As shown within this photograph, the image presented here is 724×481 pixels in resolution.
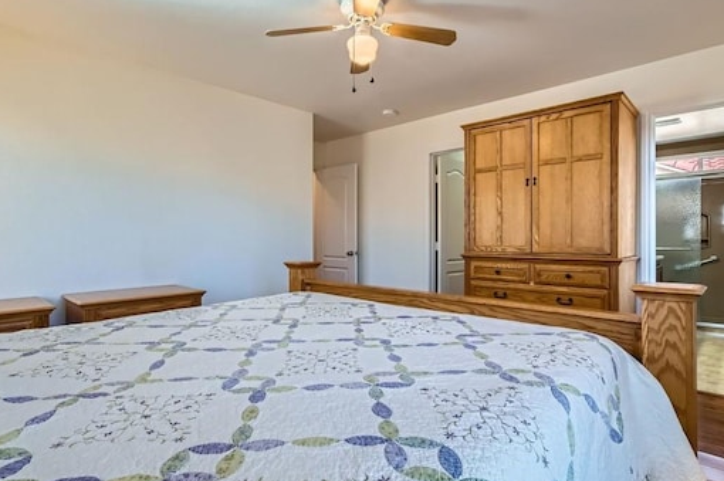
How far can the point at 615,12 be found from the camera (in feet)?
7.33

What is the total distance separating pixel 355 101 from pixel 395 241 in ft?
5.42

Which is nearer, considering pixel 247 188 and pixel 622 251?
pixel 622 251

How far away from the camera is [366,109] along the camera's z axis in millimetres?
4082

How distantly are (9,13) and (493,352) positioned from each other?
3150 millimetres

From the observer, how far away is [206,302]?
3.48 metres

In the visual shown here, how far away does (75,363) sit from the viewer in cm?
115

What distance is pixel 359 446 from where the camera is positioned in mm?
678

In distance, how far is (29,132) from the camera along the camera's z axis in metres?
2.65

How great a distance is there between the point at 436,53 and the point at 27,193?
2828 millimetres

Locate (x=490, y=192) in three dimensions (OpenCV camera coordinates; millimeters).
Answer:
(1046, -393, 3264)

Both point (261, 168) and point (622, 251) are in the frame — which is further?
point (261, 168)

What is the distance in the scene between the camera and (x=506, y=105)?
146 inches

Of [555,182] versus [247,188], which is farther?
[247,188]

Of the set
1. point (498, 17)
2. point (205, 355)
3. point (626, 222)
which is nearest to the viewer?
point (205, 355)

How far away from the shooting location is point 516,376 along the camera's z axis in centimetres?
97

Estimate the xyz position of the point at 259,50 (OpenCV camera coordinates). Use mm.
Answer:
(-696, -1293, 2761)

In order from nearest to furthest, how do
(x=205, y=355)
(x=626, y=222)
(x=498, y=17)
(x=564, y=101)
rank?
1. (x=205, y=355)
2. (x=498, y=17)
3. (x=626, y=222)
4. (x=564, y=101)

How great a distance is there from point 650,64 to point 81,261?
4294 mm

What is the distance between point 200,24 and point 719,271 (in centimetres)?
654

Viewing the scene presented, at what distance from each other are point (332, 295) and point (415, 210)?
7.96 ft

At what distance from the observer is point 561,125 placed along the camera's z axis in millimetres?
2873

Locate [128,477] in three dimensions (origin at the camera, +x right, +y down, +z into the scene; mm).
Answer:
(-342, 347, 607)
